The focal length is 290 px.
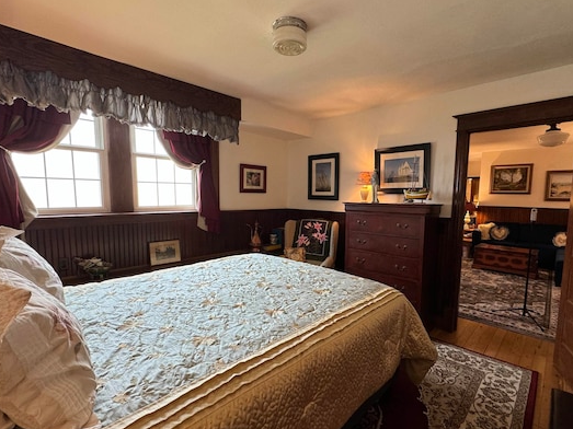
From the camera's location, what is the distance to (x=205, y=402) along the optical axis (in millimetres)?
893

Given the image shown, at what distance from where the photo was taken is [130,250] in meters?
3.03

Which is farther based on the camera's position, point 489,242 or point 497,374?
point 489,242

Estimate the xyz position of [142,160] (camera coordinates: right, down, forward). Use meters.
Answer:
(-1.51, -0.57, 3.20)

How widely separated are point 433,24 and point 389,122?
1.63 m

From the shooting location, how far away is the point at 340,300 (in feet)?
5.43

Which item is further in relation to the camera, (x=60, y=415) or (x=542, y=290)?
(x=542, y=290)

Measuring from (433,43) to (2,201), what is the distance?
3399 mm

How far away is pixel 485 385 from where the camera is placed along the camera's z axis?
2.04 m

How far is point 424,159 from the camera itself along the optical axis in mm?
3170

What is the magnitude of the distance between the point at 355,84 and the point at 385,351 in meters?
2.41

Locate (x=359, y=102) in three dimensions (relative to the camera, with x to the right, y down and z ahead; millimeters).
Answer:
(852, -1288, 3394)

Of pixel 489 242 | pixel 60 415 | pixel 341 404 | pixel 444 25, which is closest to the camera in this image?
pixel 60 415

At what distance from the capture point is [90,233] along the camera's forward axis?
2792mm

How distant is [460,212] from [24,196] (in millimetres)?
3892

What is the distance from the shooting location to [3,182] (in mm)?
2338

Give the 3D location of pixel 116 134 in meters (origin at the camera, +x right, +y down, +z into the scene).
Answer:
(-1.64, -0.78, 2.96)

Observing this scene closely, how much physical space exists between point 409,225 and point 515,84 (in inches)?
61.5

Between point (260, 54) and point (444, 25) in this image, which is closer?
point (444, 25)

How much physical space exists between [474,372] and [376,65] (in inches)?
102

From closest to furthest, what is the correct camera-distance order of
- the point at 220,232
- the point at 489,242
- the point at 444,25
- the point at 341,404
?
the point at 341,404 → the point at 444,25 → the point at 220,232 → the point at 489,242

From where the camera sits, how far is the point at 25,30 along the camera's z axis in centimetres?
208

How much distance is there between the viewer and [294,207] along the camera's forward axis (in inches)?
179
